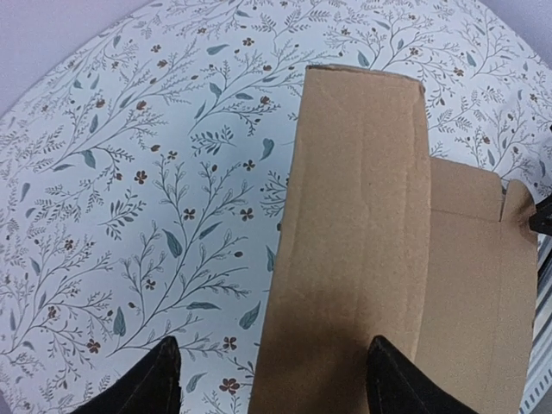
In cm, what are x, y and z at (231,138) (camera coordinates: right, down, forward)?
(-4.8, -7.4, 32.9)

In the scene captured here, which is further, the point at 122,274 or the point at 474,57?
the point at 474,57

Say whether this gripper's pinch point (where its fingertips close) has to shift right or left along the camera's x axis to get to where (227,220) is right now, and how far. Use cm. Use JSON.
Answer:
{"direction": "left", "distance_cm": 4.8}

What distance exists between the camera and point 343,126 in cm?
12.7

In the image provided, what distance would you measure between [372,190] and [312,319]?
0.057m

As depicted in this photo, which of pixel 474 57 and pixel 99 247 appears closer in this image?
pixel 99 247

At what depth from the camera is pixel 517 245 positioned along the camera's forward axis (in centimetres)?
27.3

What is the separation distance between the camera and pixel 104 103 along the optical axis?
356 millimetres

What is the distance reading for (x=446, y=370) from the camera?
242 mm

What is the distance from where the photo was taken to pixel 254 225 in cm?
29.9

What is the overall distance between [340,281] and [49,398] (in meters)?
0.409

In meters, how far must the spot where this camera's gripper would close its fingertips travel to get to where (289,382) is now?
0.018

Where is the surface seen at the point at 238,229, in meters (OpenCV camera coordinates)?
(-0.036, 0.028, 0.299)

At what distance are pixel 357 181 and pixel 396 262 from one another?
0.037 m

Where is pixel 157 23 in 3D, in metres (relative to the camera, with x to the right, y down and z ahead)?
(-0.192, -0.296, 0.399)

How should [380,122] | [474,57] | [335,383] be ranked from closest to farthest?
[335,383] → [380,122] → [474,57]

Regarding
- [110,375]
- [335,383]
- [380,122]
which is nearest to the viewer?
[335,383]

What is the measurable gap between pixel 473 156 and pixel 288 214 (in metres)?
0.321

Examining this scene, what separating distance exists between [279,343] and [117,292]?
0.255 m

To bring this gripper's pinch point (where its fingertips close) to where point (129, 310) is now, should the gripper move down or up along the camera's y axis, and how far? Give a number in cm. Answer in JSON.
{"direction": "down", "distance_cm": 6.4}

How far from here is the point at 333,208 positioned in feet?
0.384

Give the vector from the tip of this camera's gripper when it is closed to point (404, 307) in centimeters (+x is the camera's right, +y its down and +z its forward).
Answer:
(5.1, -1.2, 1.0)

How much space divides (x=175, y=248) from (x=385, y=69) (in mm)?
348

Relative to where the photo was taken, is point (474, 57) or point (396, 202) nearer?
point (396, 202)

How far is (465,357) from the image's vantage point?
244mm

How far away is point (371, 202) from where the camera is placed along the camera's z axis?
0.116 meters

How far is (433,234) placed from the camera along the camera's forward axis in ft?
0.937
